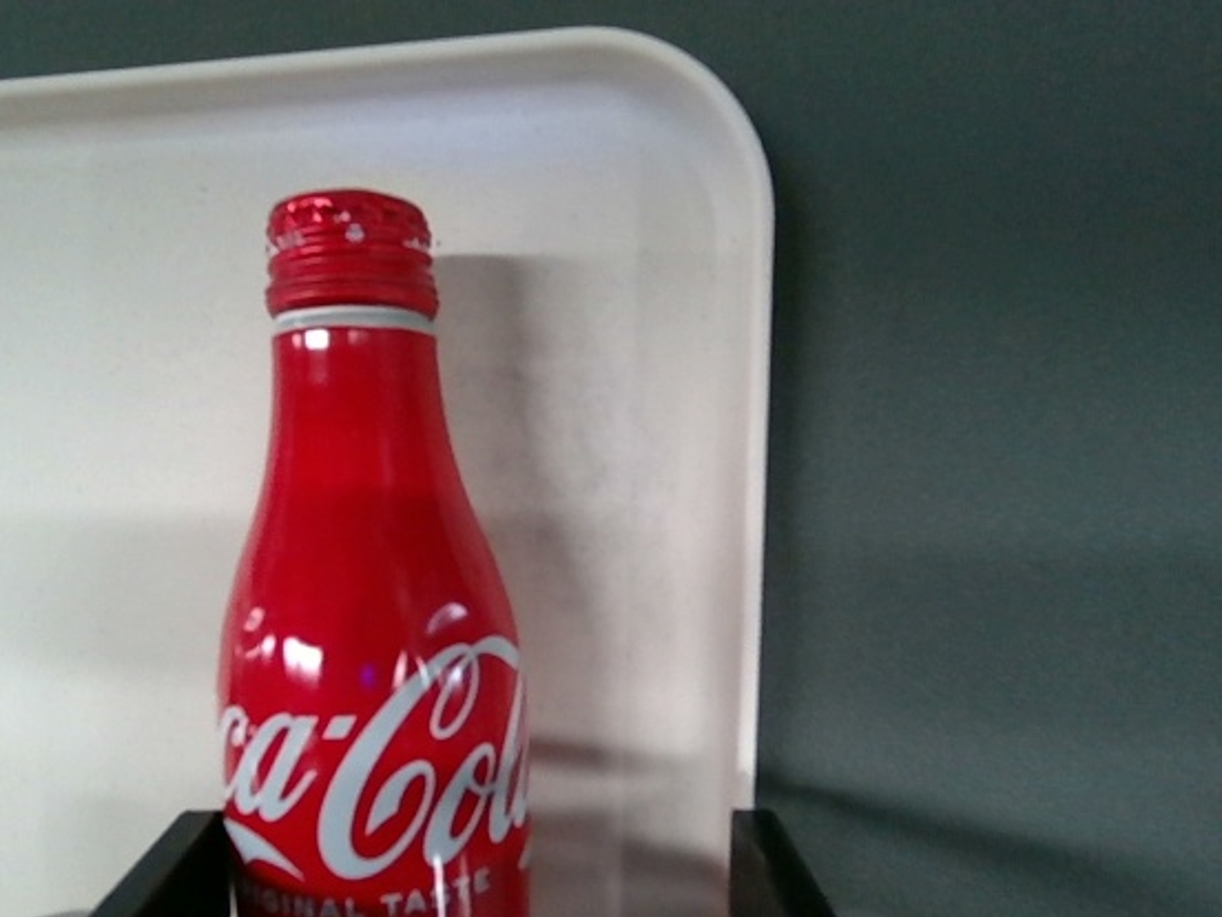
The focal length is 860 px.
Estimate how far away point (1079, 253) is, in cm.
16.1
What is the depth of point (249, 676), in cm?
12.9
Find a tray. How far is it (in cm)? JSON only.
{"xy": [49, 333], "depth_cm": 20.0}
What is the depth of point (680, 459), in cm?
17.5
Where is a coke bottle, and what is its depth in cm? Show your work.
Position in the image: (379, 665)
Edges: (224, 633), (513, 624)
Size in the image = sqrt((513 - 224)^2 + (633 - 624)^2) = 289 px
Actual size ≈ 4.6 cm
Depth = focal length * actual size / size in the image = 860 * 4.6 / 289 = 13.7 cm
